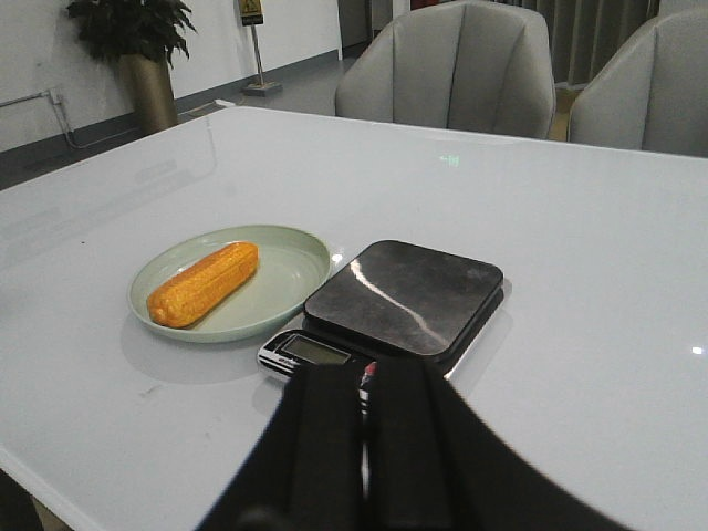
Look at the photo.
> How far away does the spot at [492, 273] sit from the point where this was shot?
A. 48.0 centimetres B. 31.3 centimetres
A. 48.0 centimetres
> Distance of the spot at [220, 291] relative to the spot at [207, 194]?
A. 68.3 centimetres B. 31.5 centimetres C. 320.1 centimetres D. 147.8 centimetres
B. 31.5 centimetres
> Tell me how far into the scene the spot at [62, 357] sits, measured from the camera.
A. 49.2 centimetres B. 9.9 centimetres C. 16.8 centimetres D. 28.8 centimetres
A. 49.2 centimetres
